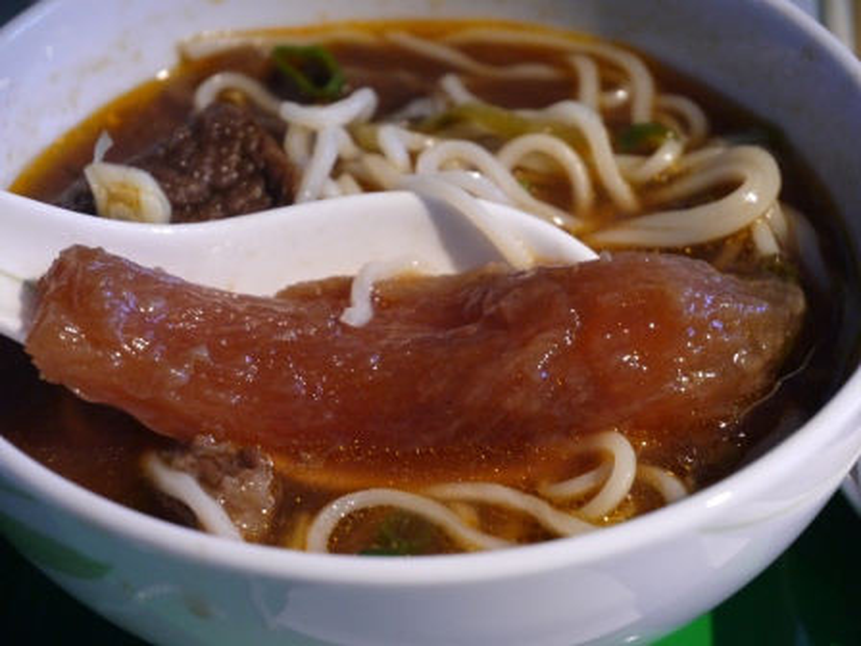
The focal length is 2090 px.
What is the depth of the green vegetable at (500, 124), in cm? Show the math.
Edges: (418, 122), (584, 137)
Physical size ~ 3.6 cm
Apparent size = sqrt((584 - 418)**2 + (137 - 122)**2) = 167 px
Distance = focal length * physical size / apparent size = 2090 * 3.6 / 167 = 45.1 cm
